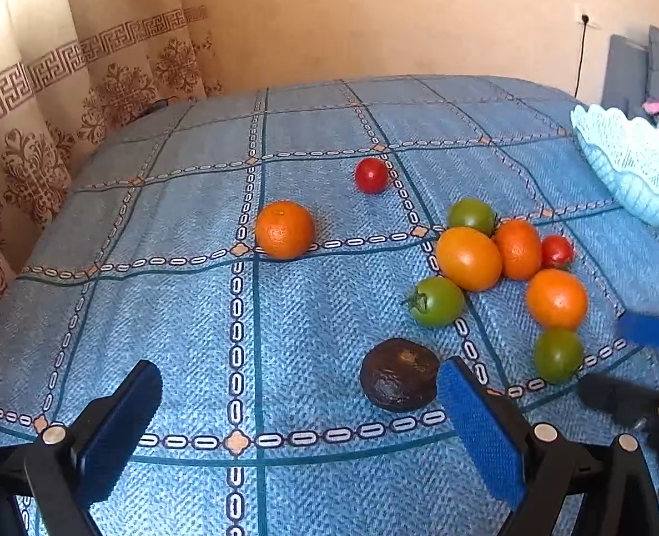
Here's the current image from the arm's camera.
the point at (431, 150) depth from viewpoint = 13 in
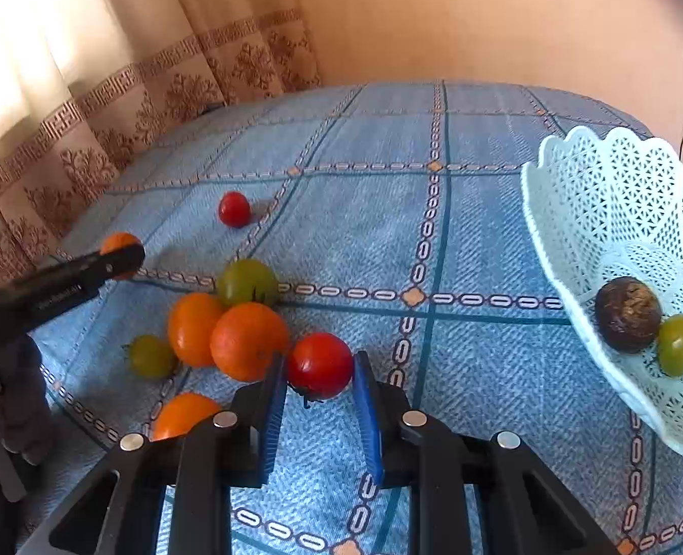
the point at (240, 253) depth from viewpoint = 9 in
